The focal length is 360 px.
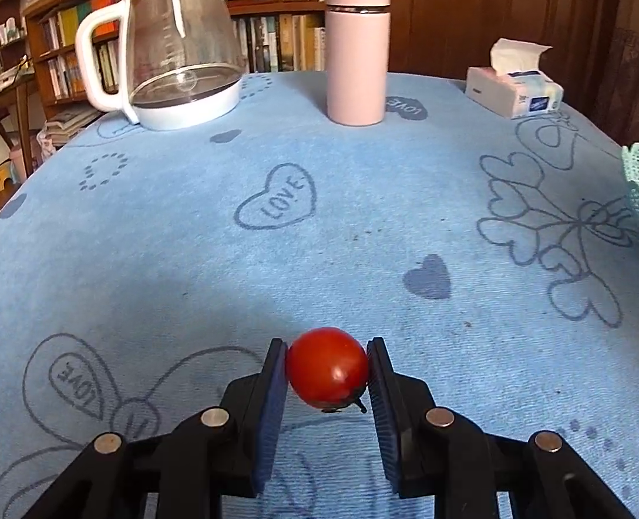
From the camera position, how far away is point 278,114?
0.381 m

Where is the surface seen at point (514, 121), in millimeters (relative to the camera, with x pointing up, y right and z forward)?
(175, 246, 387)

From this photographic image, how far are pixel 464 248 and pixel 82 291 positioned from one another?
0.254 meters

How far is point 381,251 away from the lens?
0.226 m

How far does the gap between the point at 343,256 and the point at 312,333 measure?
0.112 m

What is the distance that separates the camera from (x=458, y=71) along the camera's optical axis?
1.030m

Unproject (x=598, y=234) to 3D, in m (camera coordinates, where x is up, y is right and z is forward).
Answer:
(0.020, 0.233, 0.236)

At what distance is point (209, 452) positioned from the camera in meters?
0.067

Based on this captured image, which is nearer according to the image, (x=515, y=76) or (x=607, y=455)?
(x=607, y=455)

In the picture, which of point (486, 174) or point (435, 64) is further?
point (435, 64)

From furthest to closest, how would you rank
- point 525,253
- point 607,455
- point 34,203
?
point 34,203
point 525,253
point 607,455

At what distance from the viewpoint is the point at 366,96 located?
0.345m

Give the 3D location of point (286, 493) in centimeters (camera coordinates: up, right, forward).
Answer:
(-9.4, -1.4, 12.3)

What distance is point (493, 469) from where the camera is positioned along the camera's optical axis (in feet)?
0.187

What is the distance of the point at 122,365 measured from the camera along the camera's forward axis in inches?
6.49

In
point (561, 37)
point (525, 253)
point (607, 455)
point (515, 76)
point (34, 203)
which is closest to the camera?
point (607, 455)

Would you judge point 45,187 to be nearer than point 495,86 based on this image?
Yes

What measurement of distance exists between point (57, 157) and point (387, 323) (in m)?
0.395

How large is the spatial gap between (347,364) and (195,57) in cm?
37.6

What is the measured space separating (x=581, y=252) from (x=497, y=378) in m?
0.142

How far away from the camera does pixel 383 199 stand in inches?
10.47

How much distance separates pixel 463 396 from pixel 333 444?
65 mm

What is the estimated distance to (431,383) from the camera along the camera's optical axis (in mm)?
161
